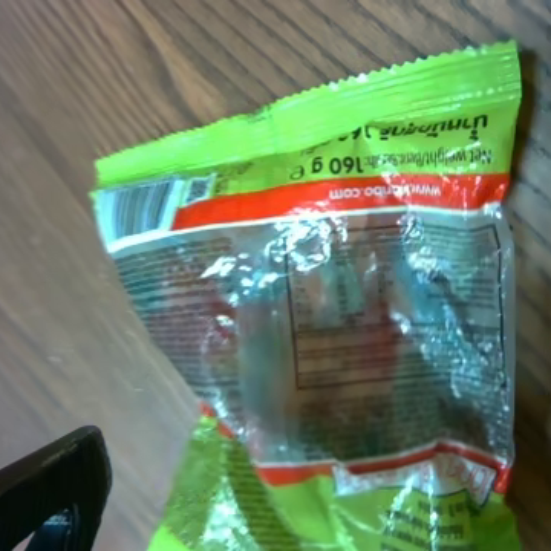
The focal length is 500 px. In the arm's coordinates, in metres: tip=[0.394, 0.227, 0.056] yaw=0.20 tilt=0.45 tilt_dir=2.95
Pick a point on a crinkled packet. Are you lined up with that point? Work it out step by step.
Crinkled packet: at (305, 228)
Going straight down, the gripper lands at: (412, 367)
Gap right in the image ≈ -0.031 m
Gap up in the image ≈ 0.036 m
Image right, in the arm's axes = (cos(yaw), sin(yaw)) = (cos(0.20), sin(0.20)) = (0.980, 0.199)
Image up, in the arm's axes = (-sin(yaw), cos(yaw)) = (-0.199, 0.980)
Move = gap right * image right + gap up * image up = -0.031 * (0.980, 0.199) + 0.036 * (-0.199, 0.980) = (-0.038, 0.029) m
Goal = tip + move = (0.394, 0.227) + (-0.038, 0.029) = (0.356, 0.256) m
Distance to move = sqrt((-0.038)^2 + 0.029^2) = 0.048 m
Lined up (within 0.02 m)? 0.048 >= 0.02, so no
